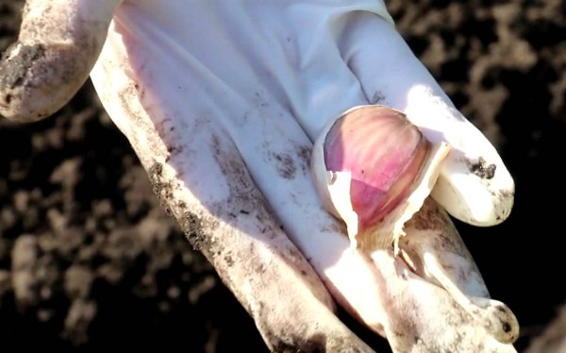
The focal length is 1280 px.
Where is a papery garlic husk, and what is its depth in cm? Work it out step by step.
Position in the image: (375, 173)
Endpoints: (375, 105), (375, 248)
Span in the image = 248 - 105 = 143 px
Physical span ≈ 3.5 cm
Distance from the camera = focal length * physical span / span in the image = 1280 * 3.5 / 143 = 31.3 cm
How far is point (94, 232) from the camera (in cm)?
37.2
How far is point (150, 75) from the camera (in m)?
0.33
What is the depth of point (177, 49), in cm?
33.4
